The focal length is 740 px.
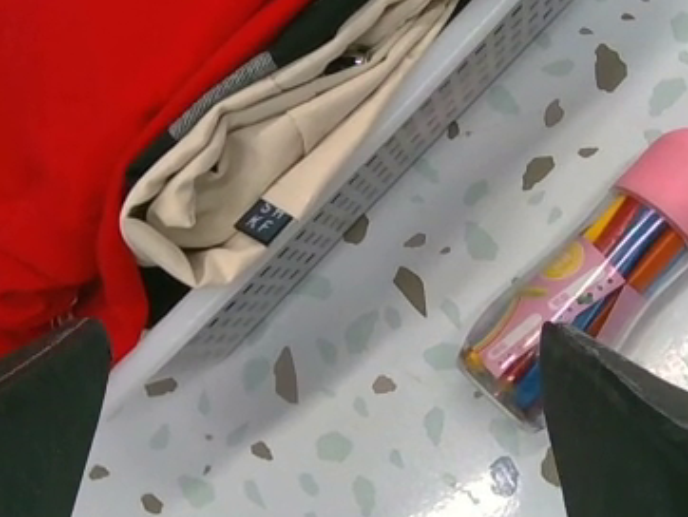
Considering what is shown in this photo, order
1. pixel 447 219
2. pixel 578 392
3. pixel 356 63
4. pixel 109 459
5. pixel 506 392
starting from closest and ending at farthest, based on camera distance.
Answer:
pixel 578 392, pixel 356 63, pixel 506 392, pixel 447 219, pixel 109 459

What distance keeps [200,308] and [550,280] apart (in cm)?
12.9

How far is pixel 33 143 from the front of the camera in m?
0.271

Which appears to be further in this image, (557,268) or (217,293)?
(557,268)

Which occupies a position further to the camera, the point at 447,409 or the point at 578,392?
the point at 447,409

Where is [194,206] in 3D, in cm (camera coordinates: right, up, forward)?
(-4.8, 1.7, 23.9)

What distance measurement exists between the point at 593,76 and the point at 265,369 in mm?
210

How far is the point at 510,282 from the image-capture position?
0.328 m

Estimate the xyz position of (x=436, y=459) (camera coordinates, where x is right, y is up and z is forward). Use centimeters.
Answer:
(4.0, -8.6, 32.2)

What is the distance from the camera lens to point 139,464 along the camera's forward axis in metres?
0.383

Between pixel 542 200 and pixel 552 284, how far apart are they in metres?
0.065

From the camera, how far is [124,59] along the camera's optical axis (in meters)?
0.245

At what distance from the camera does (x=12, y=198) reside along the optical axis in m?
0.309

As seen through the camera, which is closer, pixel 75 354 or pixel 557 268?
pixel 75 354

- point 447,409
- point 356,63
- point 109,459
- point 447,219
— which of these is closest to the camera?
point 356,63

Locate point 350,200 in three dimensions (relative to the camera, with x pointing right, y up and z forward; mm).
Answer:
(3, 26, 325)

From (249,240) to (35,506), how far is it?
139 millimetres

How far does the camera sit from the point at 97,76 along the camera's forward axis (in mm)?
250

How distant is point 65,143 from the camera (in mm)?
255

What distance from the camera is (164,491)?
373mm

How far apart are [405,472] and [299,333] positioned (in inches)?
3.30

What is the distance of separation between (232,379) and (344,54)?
7.44 inches

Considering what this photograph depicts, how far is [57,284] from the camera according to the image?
0.270m
